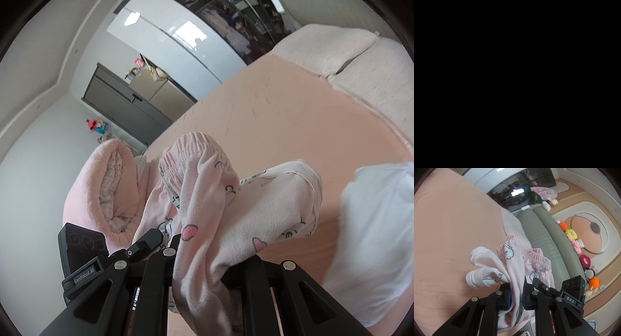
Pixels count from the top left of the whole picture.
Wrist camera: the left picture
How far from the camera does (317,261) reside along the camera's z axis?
178 mm

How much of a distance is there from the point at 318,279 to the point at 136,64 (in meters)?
2.02

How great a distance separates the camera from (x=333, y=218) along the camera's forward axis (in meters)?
0.19

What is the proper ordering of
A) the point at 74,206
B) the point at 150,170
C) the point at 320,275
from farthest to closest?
the point at 150,170
the point at 74,206
the point at 320,275

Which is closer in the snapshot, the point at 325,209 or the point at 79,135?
the point at 325,209

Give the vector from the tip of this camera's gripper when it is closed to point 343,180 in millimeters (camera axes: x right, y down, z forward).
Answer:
(241, -30, 76)

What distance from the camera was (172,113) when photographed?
172.3cm

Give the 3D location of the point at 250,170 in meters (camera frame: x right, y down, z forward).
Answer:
(0.106, -0.014, 0.390)

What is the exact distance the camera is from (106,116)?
1836 mm

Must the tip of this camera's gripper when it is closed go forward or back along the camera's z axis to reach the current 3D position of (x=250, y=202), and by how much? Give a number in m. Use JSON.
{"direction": "back", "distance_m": 0.033}

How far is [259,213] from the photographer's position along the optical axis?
8.7 centimetres

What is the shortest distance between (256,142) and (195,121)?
20.32 inches

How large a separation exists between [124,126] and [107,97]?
0.52 meters

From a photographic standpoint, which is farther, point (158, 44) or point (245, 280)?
point (158, 44)

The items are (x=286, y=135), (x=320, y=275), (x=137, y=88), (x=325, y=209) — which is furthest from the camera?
(x=137, y=88)

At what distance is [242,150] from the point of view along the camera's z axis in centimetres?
45.0

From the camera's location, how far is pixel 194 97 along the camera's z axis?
1.57 metres

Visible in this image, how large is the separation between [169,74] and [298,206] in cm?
169.7

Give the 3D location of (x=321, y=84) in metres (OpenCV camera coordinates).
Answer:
(0.342, -0.276, 0.319)

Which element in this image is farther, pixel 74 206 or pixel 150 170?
pixel 150 170

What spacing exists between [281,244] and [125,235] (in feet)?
1.92

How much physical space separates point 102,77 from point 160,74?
94.7 cm

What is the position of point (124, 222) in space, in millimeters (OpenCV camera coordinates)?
(-368, 205, 610)

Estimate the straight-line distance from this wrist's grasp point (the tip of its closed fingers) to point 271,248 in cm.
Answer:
19.1

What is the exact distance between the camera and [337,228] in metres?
0.18

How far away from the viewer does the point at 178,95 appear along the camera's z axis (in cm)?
154.0

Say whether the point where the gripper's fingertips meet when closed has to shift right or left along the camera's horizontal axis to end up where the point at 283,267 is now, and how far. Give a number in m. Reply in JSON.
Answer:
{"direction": "right", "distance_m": 0.041}
